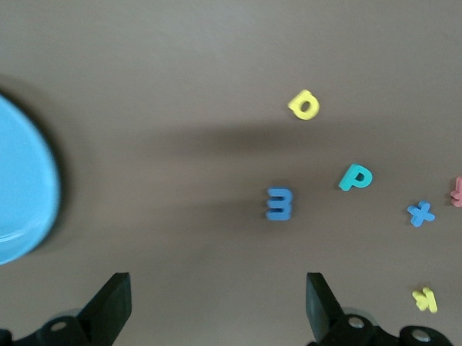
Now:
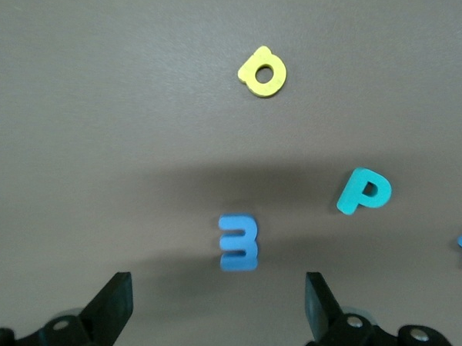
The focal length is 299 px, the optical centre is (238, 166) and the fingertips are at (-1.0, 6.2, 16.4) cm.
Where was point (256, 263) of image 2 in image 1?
[289, 216]
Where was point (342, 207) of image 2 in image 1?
[342, 186]
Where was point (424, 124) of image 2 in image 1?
[396, 141]
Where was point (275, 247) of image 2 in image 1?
[301, 207]
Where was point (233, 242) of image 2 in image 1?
[276, 203]
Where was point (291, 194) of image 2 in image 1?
[313, 177]
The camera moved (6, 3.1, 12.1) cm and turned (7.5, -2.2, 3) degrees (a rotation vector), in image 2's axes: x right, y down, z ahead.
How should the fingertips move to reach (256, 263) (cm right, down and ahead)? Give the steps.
Same point in image 1: (289, 216)
Lens distortion: small
With the camera's turn undone = (289, 216) rotated by (-7.5, 2.2, -3) degrees = (306, 255)
Shift in x = 306 - 256 = 50 px
Pixels from centre = 306 - 238 = 68 px
Depth = (focal length * move right - pixels from centre * move ahead) / shift = (299 * 6 - 68 * 12.1) / 50 = (1794 - 822.8) / 50 = 971.2 / 50 = 19.4 cm
Right of the camera = (x - centre x) * depth / focal length = (256 - 238) * 19.4 / 299 = 1.2 cm
Down from the camera = (y - centre y) * depth / focal length = (263 - 166) * 19.4 / 299 = 6.3 cm
From the fingertips = (right, down, depth) - fingertips = (1.2, 6.3, 19.4) - (-1.0, 6.2, 16.4) = (2.2, 0.1, 3.0) cm
Between the fingers? no
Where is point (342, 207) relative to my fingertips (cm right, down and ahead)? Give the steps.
Same point in image 1: (342, 186)
Lens distortion: small
With the camera's turn undone = (342, 186) rotated by (-7.5, 2.2, -3) degrees = (359, 220)
Shift in x = 359 - 342 = 17 px
Pixels from centre = 359 - 238 = 121 px
Depth = (focal length * move right - pixels from centre * move ahead) / shift = (299 * 6 - 121 * 12.1) / 17 = (1794 - 1464.1) / 17 = 329.9 / 17 = 19.4 cm
Right of the camera = (x - centre x) * depth / focal length = (342 - 238) * 19.4 / 299 = 6.7 cm
Down from the camera = (y - centre y) * depth / focal length = (207 - 166) * 19.4 / 299 = 2.7 cm
From the fingertips = (right, down, depth) - fingertips = (6.7, 2.7, 19.4) - (-1.0, 6.2, 16.4) = (7.7, -3.5, 3.0) cm
Between the fingers? no
